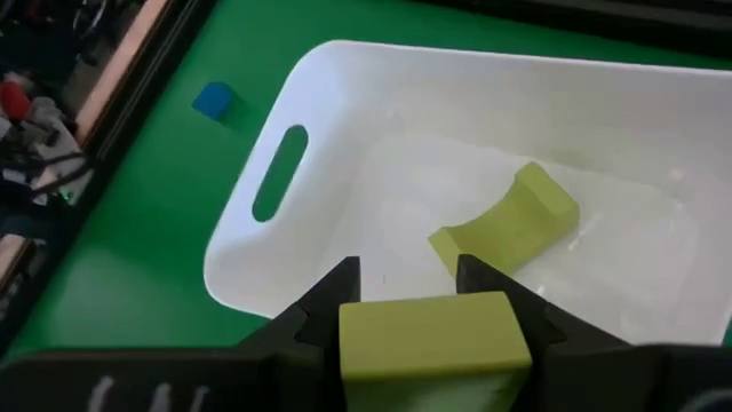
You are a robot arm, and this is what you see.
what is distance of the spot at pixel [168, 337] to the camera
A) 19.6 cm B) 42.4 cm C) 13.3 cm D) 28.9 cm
D) 28.9 cm

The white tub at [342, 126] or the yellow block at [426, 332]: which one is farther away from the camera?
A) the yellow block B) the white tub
B) the white tub

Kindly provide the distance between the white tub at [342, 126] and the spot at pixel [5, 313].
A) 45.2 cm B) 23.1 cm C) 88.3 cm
A) 45.2 cm

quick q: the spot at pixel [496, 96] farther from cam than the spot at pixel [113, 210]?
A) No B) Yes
A) No

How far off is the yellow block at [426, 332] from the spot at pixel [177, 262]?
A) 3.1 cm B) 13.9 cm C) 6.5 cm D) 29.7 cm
D) 29.7 cm

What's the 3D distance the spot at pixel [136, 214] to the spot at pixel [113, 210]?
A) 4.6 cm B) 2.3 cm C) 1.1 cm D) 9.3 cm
A) 4.6 cm

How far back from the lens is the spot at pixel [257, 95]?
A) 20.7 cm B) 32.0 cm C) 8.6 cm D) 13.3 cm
B) 32.0 cm

